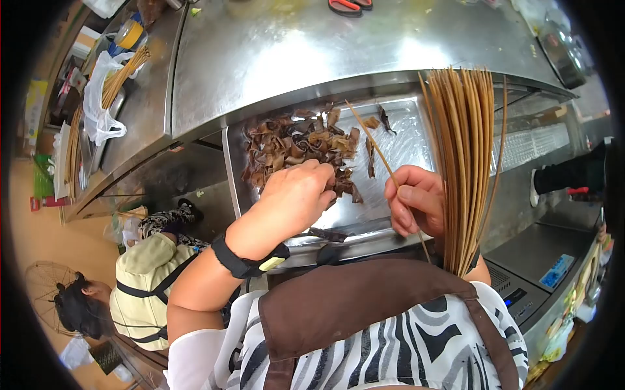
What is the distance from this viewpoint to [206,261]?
0.690ft

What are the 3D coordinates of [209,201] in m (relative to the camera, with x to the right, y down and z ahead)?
(-0.644, 0.077, 1.113)

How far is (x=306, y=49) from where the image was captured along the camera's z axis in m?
0.25

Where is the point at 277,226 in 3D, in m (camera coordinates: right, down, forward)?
(-0.041, 0.042, 0.220)

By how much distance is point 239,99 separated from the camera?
0.27m

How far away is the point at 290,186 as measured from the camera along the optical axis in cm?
23.3

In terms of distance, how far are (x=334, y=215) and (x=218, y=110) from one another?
460 millimetres

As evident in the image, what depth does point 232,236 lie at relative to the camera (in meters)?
0.22

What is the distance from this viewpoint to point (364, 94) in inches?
13.13

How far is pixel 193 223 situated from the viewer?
100.4 centimetres

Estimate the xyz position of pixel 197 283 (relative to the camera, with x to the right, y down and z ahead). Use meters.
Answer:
(-0.148, 0.121, 0.203)

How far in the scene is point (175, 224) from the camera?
86.2cm

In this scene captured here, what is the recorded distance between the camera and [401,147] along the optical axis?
1.074ft

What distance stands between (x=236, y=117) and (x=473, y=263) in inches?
18.21

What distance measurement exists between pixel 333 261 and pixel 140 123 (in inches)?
17.65

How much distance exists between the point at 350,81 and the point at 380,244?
0.30 metres

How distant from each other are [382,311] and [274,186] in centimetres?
18.2

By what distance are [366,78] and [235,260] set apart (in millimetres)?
354
